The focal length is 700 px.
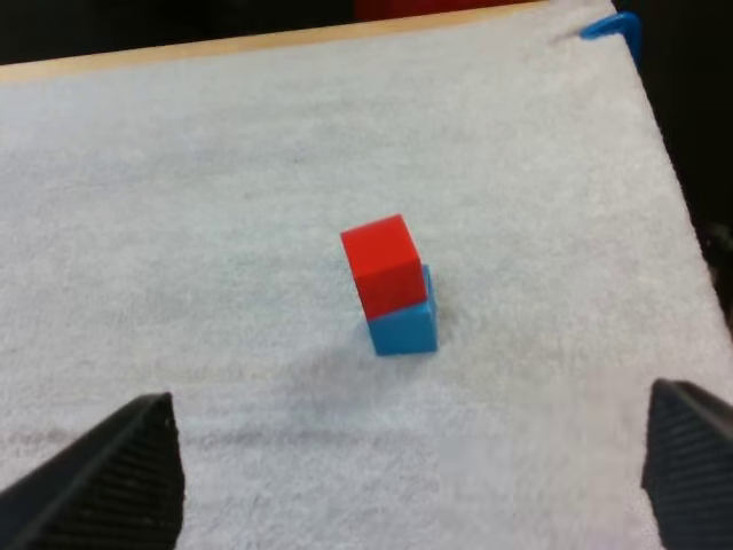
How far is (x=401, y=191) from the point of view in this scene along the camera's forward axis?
55.6 cm

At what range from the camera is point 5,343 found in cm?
50.4

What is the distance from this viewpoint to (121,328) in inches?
19.66

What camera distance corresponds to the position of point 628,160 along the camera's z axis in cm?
54.1

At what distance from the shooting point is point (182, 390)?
0.454 metres

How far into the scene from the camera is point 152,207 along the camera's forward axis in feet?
1.928

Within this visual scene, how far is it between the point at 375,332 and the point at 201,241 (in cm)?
19.3

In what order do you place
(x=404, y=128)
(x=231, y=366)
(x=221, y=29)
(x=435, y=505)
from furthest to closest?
(x=221, y=29)
(x=404, y=128)
(x=231, y=366)
(x=435, y=505)

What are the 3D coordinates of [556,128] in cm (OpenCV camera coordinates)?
(15.0, -13.0, 58.0)

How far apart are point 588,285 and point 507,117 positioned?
0.659 feet

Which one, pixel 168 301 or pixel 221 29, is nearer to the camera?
pixel 168 301

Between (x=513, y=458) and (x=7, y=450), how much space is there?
312mm

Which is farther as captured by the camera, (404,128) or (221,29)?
(221,29)

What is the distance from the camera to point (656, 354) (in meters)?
0.420

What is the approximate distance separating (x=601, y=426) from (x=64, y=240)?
438mm

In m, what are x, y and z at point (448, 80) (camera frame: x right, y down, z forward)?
(0.068, -0.191, 0.651)

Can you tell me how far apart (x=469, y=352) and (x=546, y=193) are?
160mm

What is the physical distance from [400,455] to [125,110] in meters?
0.482

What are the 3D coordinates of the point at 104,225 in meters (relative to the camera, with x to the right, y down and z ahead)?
(-0.223, -0.050, 0.581)

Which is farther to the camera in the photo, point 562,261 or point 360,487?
point 562,261

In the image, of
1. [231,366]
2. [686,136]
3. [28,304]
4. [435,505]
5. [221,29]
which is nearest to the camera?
[435,505]

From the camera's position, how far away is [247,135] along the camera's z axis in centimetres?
63.9

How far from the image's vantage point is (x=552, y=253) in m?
0.488
